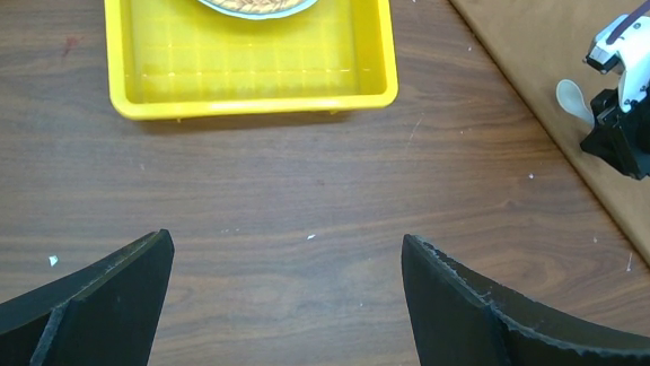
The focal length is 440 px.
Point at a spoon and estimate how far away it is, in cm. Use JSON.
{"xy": [569, 96], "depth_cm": 51.0}
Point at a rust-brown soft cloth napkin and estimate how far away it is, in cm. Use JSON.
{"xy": [536, 11], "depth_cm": 53.2}
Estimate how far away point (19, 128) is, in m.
0.378
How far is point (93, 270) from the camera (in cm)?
10.5
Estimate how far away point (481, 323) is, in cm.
8.3
